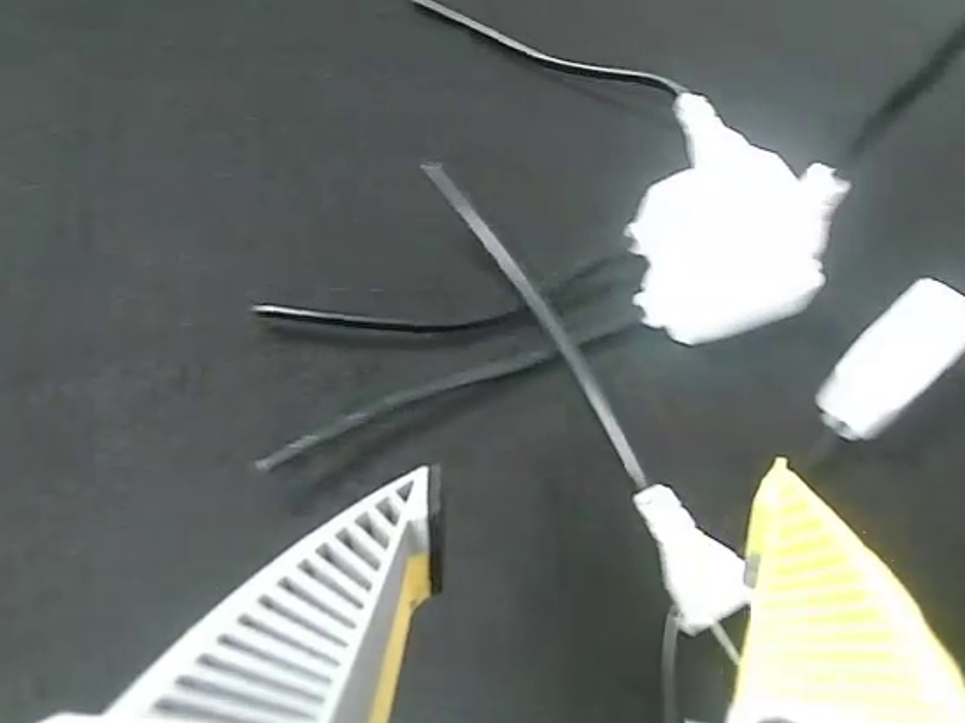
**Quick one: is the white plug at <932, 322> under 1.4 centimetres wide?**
No.

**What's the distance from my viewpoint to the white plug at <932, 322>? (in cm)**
26 centimetres.

